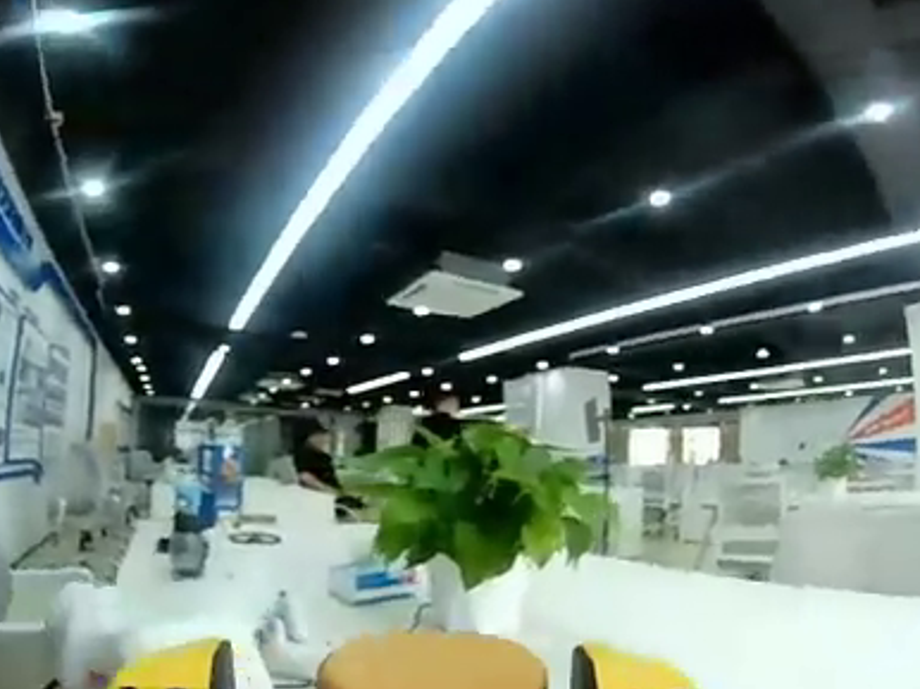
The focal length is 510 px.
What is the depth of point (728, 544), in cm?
228.5
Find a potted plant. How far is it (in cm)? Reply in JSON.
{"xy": [475, 504], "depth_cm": 63.2}
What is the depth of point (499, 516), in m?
0.625
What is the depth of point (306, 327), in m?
5.138
